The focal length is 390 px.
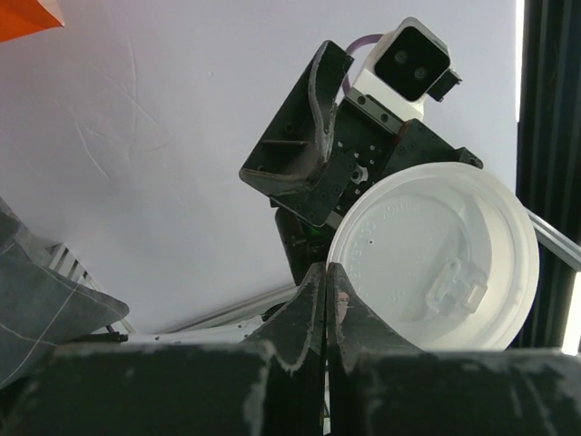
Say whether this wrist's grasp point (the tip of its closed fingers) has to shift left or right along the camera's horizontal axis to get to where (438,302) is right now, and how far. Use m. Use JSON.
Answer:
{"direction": "right", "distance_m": 0.049}

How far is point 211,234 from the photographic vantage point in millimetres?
802

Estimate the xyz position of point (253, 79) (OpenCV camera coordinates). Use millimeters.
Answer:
(-60, -231, 664)

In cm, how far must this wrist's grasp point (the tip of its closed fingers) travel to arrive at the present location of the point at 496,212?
7.2

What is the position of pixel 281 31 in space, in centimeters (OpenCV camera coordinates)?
(-1.3, -29.9, 63.3)

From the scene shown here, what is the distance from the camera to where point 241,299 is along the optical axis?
900 mm

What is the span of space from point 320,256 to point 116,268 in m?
0.582

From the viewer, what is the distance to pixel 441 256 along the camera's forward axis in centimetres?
15.9

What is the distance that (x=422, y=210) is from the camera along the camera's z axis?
0.156m

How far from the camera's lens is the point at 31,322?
1.667 ft

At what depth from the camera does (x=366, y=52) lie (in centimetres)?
66.5

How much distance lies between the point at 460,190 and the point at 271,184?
0.098m

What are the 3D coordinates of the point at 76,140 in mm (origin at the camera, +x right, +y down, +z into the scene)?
(-342, -125, 669)

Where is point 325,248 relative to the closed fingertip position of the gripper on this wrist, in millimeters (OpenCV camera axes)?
(18, 8, 206)

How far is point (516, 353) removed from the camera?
31 mm

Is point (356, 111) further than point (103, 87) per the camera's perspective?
No

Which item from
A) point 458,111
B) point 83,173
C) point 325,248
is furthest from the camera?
point 458,111

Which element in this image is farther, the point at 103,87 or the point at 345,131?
the point at 103,87

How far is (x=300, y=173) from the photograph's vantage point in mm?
183

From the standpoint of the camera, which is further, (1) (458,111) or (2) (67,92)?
(1) (458,111)

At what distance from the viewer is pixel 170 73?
639 mm

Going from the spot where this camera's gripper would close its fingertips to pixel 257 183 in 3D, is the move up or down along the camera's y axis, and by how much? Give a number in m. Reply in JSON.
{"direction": "up", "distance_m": 0.038}

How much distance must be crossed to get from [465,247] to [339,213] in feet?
0.356

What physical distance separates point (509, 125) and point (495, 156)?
0.071 meters

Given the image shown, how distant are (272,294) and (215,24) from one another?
56.2cm

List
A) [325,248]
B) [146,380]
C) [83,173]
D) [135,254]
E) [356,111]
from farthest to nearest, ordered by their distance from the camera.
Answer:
[135,254], [83,173], [325,248], [356,111], [146,380]

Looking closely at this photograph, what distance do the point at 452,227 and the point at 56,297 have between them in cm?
55.1
